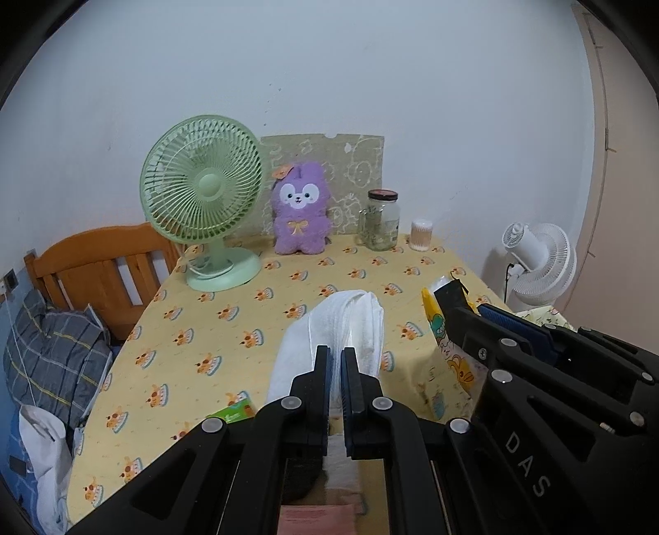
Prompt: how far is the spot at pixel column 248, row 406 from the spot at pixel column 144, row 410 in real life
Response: 15.4 centimetres

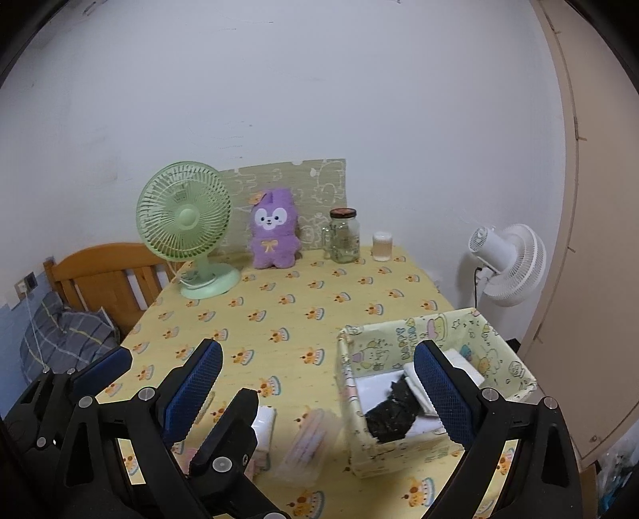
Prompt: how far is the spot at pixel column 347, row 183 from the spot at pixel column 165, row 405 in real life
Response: 71.1 centimetres

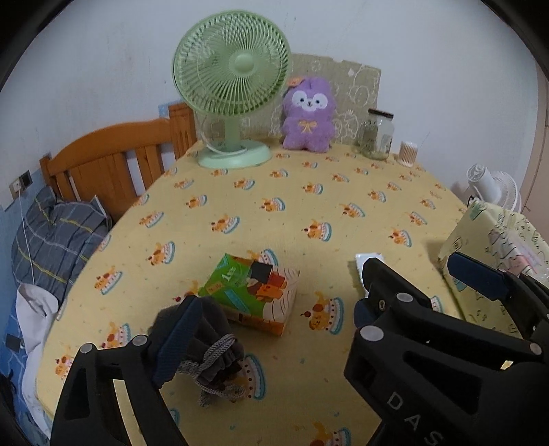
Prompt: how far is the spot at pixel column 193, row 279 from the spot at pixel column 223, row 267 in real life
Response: 4.4 centimetres

